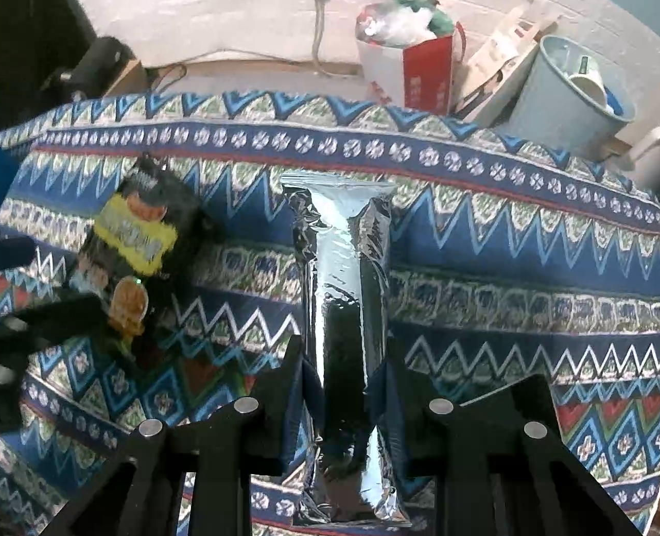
[request] From the camera, how far is the point at (532,367)?
[reply] 14.9 centimetres from the camera.
[request] How far back from the lens is the point at (208,275)?
[reply] Around 17.7 centimetres.
[request] Which is closer to where the photo was taken from, the point at (489,76) or the point at (297,33)?
[reply] The point at (489,76) sits closer.
[request] Compute the depth of the point at (532,100) in camera coordinates.
[reply] The camera is 47.6 centimetres from the point at (532,100).
[request] Taking 40 centimetres as the threshold, is the point at (91,220) beyond it from the camera? Yes or no?
[reply] No
